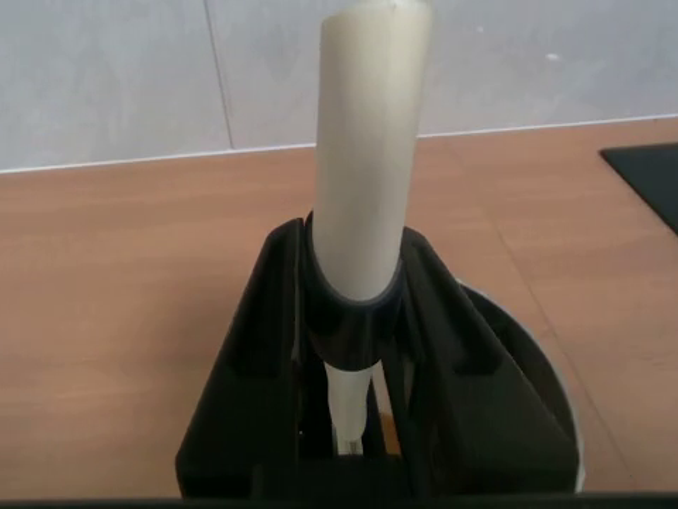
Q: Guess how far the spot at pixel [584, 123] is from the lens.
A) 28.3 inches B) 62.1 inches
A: A
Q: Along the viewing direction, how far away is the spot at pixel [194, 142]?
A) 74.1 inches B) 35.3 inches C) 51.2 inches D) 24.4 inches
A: D
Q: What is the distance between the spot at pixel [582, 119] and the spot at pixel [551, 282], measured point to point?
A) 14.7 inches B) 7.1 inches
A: A
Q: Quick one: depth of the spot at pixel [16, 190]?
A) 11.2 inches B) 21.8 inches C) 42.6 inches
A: B
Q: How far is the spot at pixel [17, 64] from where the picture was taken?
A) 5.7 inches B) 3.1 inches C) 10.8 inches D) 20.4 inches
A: D
